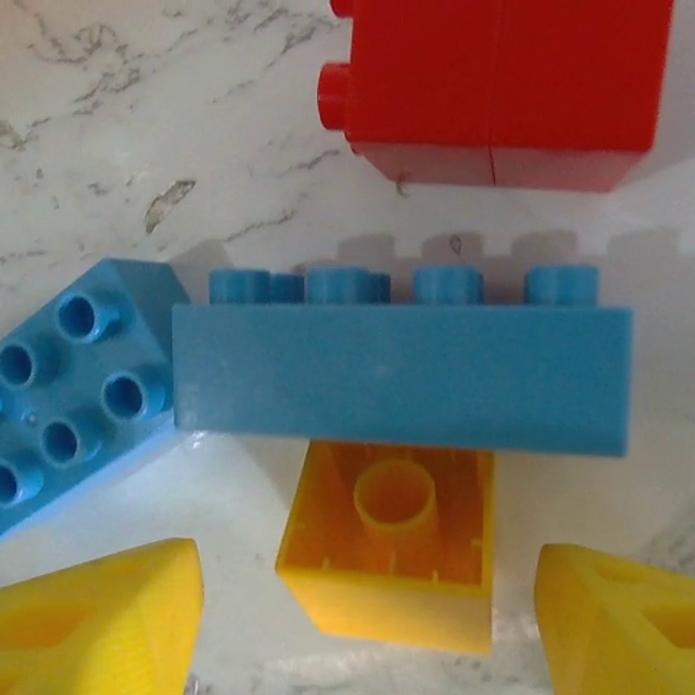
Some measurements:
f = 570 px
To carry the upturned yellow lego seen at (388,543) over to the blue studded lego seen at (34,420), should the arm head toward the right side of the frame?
no

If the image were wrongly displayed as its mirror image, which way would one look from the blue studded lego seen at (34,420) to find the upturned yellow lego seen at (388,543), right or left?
left

